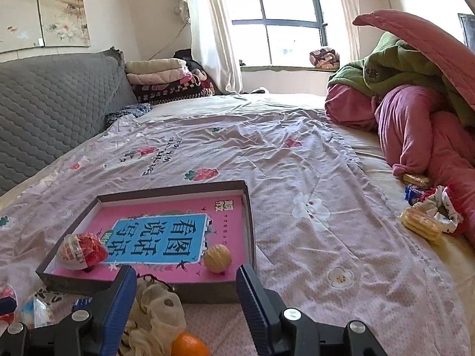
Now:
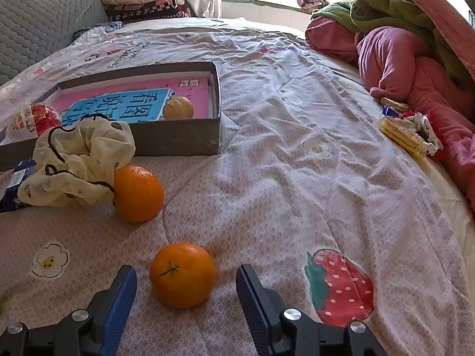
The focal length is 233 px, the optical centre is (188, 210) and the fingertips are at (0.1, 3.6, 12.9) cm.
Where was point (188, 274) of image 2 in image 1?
out of view
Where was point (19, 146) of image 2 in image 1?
[72, 279]
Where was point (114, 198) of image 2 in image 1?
out of view
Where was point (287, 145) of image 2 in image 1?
[314, 278]
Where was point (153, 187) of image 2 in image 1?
[202, 354]
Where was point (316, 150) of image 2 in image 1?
[340, 280]
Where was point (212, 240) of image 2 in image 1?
out of view
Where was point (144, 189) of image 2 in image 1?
out of view
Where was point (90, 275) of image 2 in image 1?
out of view
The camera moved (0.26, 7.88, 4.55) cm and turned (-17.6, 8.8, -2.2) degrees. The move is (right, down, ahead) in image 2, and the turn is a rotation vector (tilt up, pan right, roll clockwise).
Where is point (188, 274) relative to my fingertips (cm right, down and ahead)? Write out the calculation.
Match in image 1: out of view, so can't triangulate
Depth by eye ≈ 12.0 cm
Right of the camera = (x − centre x) × depth ÷ focal length = (188 − 188) × 12.0 ÷ 233 = 0.0 cm
Down from the camera = (y − centre y) × depth ÷ focal length = (274 − 210) × 12.0 ÷ 233 = 3.3 cm
From the fingertips = (right, down, depth) − fingertips = (0.0, 3.3, 12.0) − (0.1, 3.6, 12.9) = (-0.1, -0.3, -0.9) cm
Would closing now pinch that exact spot? yes
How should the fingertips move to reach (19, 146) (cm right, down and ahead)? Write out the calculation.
Match in image 1: (72, 279)
Lens distortion: too large to triangulate
Depth by eye ≈ 20.9 cm
Right of the camera ≈ -19.5 cm
Down from the camera ≈ -7.4 cm
From the fingertips = (right, down, depth) − fingertips = (-19.5, -7.4, 20.9) − (0.1, 3.6, 12.9) = (-19.6, -11.0, 8.0) cm
Would closing now pinch that exact spot? no
